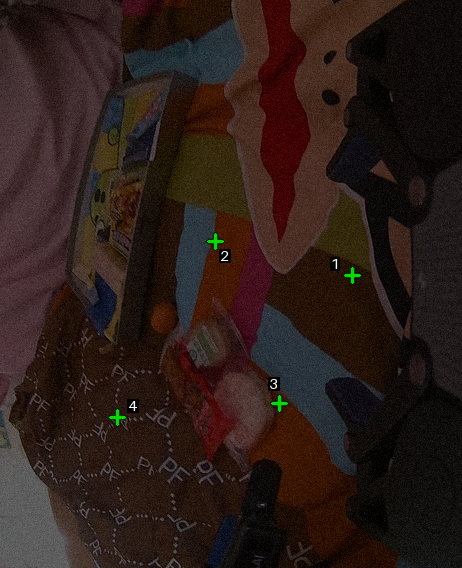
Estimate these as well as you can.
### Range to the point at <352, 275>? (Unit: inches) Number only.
7.6

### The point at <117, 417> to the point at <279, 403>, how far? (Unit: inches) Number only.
9.0

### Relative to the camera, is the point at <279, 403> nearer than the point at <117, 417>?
yes

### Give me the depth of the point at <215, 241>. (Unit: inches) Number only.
12.0

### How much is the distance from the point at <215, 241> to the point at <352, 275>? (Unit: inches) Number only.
6.0

